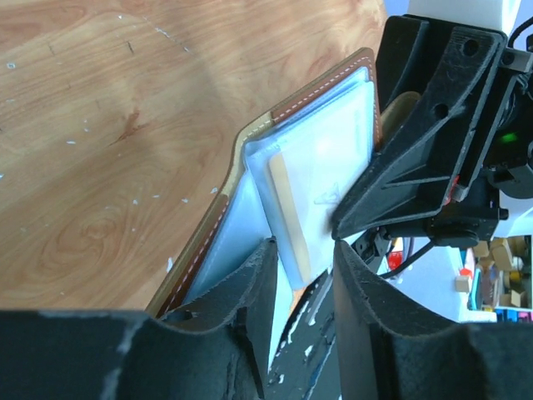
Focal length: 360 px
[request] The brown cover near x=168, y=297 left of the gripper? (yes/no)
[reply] yes
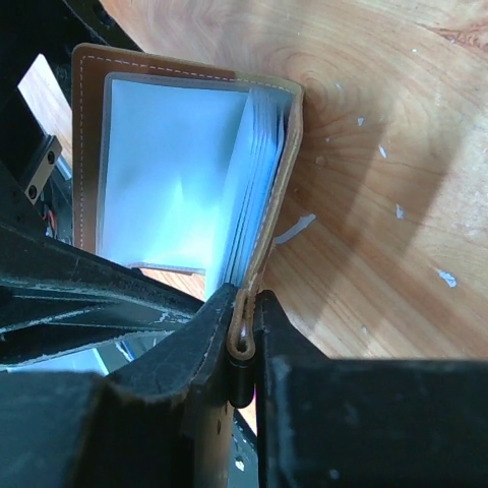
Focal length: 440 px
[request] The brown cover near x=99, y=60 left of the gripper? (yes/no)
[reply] yes
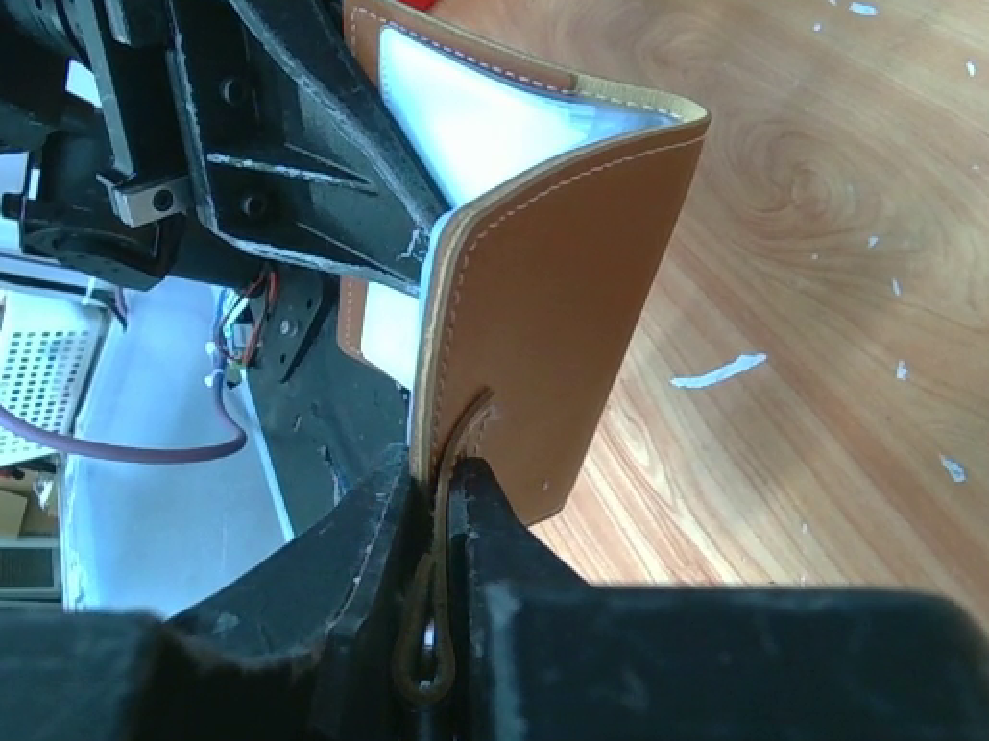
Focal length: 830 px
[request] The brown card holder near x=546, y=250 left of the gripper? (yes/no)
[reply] no
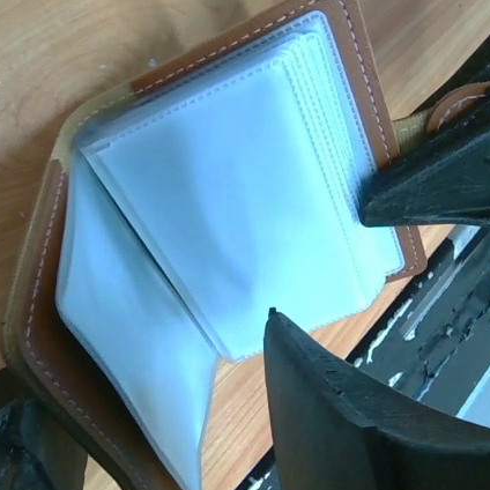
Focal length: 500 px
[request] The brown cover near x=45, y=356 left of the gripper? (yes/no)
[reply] yes
